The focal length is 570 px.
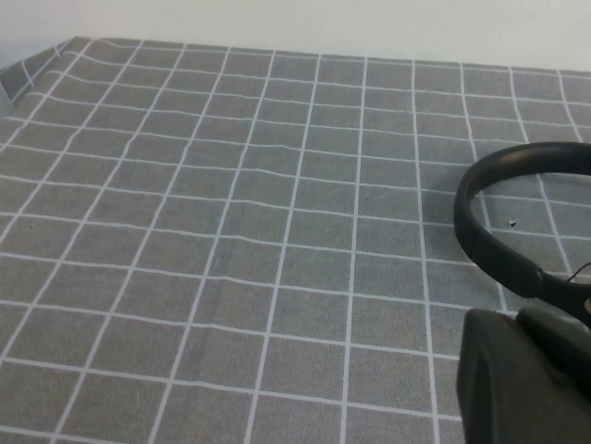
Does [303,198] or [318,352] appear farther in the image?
[303,198]

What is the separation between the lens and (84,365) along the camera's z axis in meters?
0.33

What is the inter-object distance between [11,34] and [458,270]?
58.7 centimetres

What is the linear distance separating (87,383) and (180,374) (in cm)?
5.1

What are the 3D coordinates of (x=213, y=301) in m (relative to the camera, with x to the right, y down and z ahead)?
(-0.053, 0.051, 0.368)

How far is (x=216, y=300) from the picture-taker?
0.37 m

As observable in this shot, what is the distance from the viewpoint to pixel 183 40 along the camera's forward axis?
66.1 cm

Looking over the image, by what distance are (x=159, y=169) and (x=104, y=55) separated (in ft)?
0.79

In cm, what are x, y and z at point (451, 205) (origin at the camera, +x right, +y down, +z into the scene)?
(12.2, -1.3, 44.7)

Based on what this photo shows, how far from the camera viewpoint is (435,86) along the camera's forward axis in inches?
23.40

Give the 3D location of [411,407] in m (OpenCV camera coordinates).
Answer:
(0.063, 0.102, 0.314)

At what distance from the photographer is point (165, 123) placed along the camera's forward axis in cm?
53.5

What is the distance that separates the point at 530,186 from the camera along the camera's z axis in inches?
18.35

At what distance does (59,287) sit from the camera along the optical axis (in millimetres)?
378

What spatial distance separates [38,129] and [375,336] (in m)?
0.37

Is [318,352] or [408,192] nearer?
[318,352]

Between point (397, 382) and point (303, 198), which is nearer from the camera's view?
point (397, 382)

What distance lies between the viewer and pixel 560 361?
3.63 inches

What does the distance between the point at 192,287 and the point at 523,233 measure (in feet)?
0.80

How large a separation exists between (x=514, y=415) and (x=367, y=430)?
0.24 m

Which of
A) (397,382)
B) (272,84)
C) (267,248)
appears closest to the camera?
(397,382)

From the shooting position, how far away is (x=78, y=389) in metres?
0.32

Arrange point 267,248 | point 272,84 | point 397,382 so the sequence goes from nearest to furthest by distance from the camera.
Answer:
point 397,382
point 267,248
point 272,84
